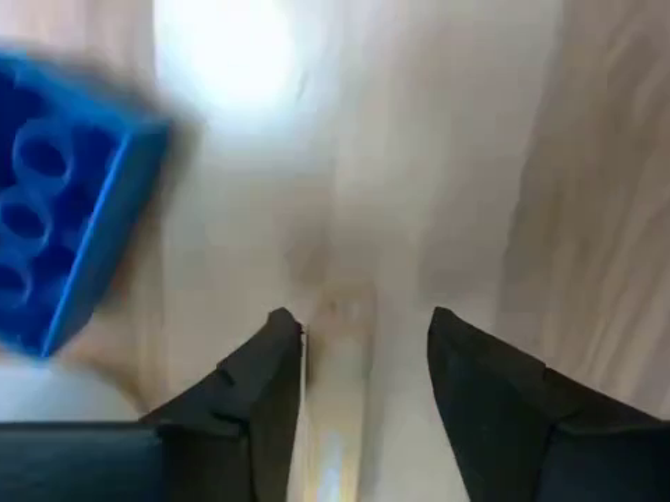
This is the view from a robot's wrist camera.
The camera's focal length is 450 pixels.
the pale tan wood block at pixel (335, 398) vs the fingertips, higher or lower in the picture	Lower.
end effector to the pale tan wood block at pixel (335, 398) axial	1.3 cm.
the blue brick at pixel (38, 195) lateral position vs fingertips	Left 7.0 cm.
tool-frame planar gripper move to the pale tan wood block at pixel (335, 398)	Left 0.6 cm and down 2.8 cm.
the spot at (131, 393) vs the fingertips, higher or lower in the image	Lower.
